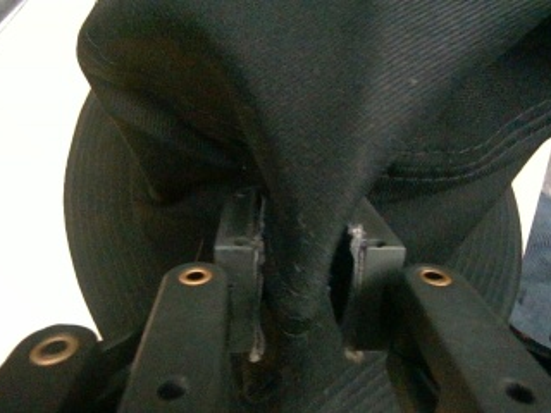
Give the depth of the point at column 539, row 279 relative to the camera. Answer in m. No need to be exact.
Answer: ~0.42 m.
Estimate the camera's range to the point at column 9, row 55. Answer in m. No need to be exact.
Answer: ~0.43 m.
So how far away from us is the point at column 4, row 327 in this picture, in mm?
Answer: ~331 mm.
